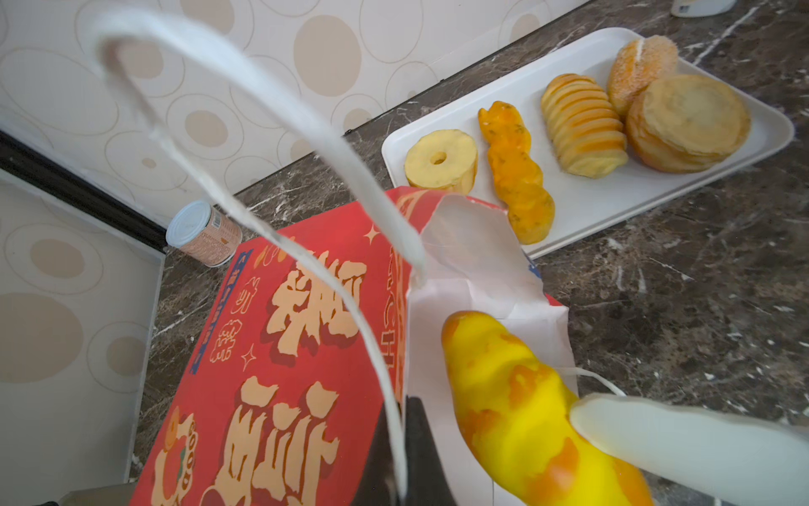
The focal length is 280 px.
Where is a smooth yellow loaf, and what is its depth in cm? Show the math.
Position in the image: (504, 394)
Edges: (481, 466), (573, 393)
Apparent span = √((573 - 481)² + (466 - 393)²) = 117 px
Actual span ≈ 5.6 cm
Distance = focal length × actual span / apparent span = 280 × 5.6 / 117 = 13.4 cm
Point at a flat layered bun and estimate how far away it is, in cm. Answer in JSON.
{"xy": [689, 120], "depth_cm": 26.1}
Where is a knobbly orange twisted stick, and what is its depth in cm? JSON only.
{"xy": [514, 175], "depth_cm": 31.4}
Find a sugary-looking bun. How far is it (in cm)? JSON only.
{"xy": [644, 65], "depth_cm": 30.8}
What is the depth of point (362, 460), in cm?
9.3
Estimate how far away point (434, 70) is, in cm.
50.8
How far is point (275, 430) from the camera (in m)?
0.119
